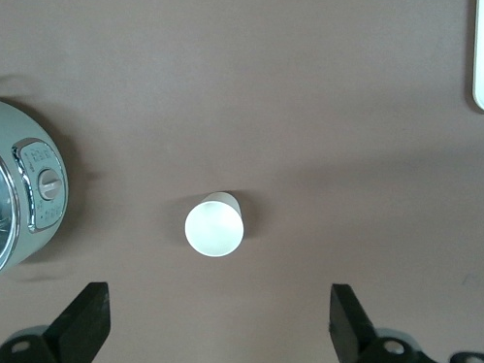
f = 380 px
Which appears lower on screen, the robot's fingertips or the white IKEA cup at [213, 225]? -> the robot's fingertips
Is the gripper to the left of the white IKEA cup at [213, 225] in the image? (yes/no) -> no
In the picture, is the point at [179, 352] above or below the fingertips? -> below
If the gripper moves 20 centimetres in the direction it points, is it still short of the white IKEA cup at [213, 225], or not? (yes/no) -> yes
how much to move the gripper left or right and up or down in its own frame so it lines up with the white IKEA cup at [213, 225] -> left: 2.8 centimetres, down: 4.6 centimetres
